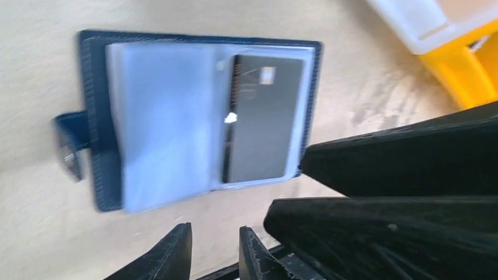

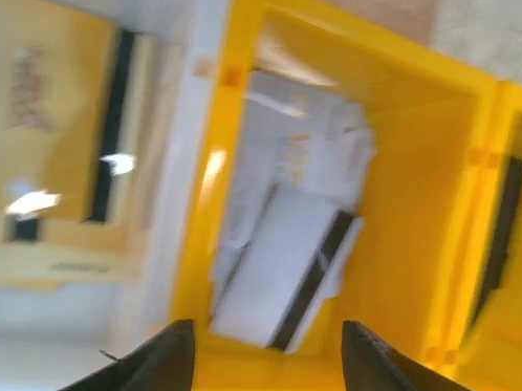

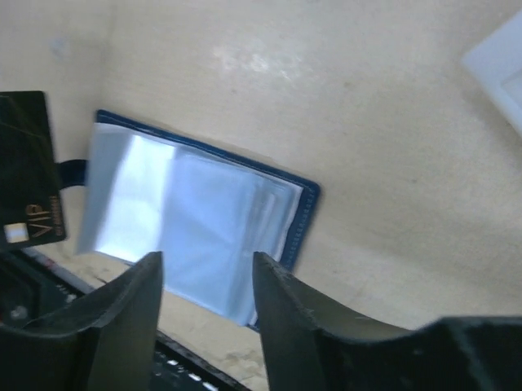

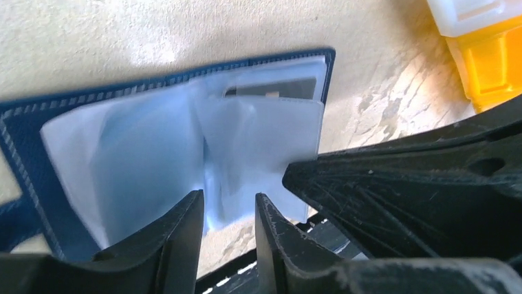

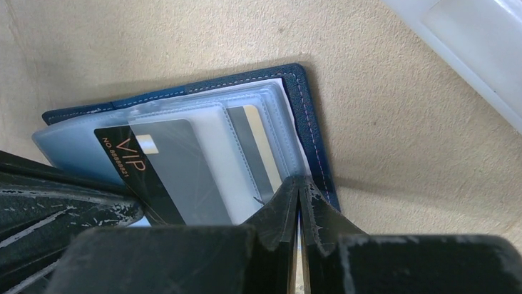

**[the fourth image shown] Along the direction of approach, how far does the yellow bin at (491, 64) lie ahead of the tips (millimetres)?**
108

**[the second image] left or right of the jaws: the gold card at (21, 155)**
left

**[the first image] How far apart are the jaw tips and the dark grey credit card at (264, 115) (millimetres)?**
105

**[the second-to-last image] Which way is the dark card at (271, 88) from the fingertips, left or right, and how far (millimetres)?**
right by 22

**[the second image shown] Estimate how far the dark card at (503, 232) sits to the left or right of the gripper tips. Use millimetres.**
right by 150

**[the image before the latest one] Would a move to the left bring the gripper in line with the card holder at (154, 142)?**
Yes

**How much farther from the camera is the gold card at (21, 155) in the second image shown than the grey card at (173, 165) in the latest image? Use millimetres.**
25

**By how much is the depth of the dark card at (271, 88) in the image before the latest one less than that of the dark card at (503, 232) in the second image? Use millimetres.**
138

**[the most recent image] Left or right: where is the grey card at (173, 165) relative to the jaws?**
left

